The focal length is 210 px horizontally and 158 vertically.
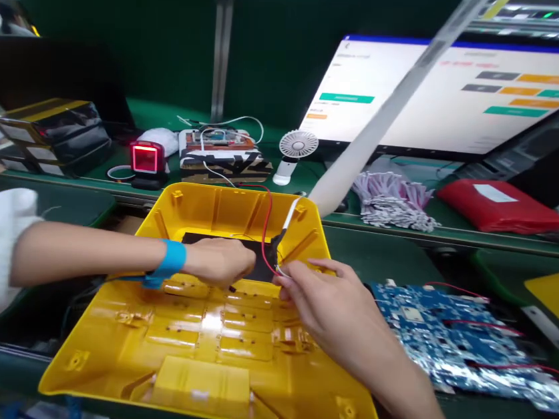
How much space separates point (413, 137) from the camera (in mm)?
718

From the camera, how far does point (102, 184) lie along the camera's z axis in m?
0.451

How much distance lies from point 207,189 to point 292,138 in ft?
1.023

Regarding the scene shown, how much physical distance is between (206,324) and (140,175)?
471 millimetres

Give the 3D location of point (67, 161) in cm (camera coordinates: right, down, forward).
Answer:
(-52.4, -16.0, 40.0)

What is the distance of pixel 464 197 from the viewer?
691mm

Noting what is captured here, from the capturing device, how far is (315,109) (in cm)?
57.5

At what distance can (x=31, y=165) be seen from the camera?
38.8 cm

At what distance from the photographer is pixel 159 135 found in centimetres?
57.5

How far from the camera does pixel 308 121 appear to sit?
59.9 centimetres

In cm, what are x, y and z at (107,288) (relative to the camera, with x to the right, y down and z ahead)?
(-28.7, 18.3, 30.0)

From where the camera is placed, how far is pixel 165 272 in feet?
0.545

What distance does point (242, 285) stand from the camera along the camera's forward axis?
0.380m

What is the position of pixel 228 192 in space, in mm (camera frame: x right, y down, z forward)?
(-83, -37, 339)
